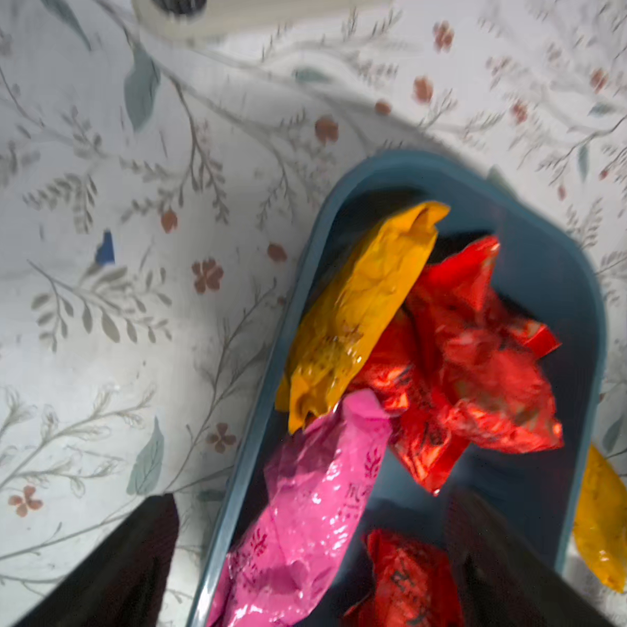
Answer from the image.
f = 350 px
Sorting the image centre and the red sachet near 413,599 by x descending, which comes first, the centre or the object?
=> the object
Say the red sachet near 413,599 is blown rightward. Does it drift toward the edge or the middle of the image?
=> the edge
